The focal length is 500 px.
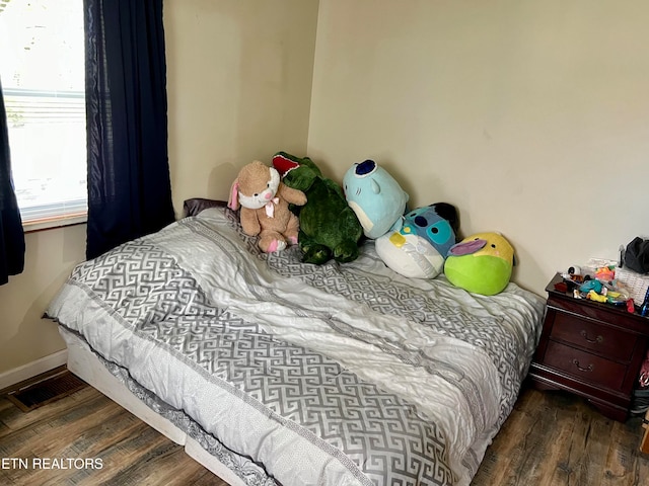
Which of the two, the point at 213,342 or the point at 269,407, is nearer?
the point at 269,407

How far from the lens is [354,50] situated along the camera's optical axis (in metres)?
3.04

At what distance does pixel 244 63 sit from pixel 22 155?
4.07 ft

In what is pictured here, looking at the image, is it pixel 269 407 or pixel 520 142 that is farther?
pixel 520 142

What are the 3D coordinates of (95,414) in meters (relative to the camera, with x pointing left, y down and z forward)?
(0.92, 0.69, 1.99)

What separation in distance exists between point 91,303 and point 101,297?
0.05 metres

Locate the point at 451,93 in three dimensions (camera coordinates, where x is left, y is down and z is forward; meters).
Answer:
(-0.71, -0.83, 2.76)

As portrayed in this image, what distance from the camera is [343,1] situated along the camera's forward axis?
3027 mm

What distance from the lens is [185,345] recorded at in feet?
5.91

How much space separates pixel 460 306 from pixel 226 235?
1.18 metres

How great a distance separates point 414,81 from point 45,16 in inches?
73.2

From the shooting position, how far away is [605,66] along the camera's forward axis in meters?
2.34

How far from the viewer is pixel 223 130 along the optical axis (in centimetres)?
272

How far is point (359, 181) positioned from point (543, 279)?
1134 millimetres

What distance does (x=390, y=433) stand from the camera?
1.44 meters

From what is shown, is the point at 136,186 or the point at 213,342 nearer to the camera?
the point at 213,342

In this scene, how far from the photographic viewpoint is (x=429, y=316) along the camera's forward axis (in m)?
2.20

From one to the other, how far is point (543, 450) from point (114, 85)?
236 centimetres

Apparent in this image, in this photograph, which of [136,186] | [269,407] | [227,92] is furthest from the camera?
[227,92]

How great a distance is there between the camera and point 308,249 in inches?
102

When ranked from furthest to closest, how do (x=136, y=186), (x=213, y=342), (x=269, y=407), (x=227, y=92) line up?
(x=227, y=92), (x=136, y=186), (x=213, y=342), (x=269, y=407)

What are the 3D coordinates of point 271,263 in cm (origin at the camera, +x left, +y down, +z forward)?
(27, 11, 252)

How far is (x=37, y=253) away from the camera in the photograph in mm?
2104
